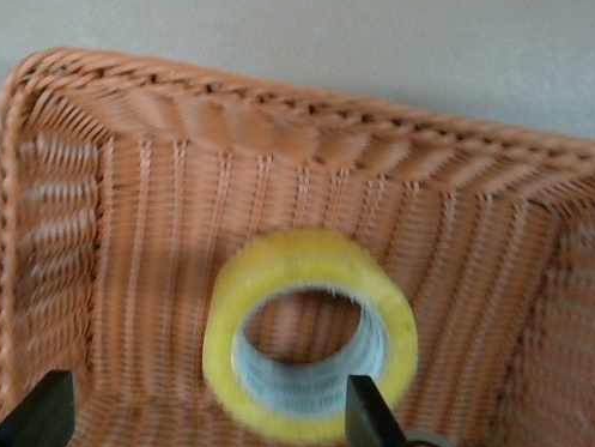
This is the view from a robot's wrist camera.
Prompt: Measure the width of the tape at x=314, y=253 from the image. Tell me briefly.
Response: 4 in, roughly.

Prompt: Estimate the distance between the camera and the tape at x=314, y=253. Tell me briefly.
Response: It's roughly 9 in from the lens.

